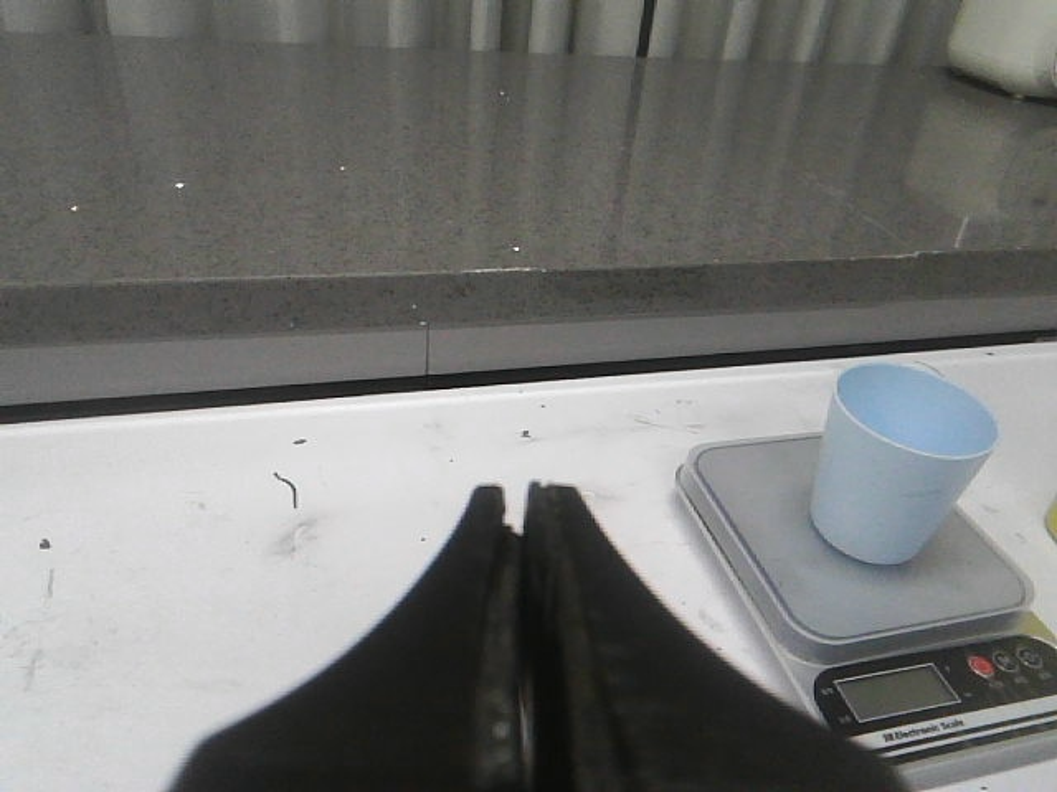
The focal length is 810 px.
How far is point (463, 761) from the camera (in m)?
0.06
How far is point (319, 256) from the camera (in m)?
0.53
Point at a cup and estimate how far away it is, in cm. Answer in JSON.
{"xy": [904, 462], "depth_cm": 36.8}
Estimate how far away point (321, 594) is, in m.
0.42
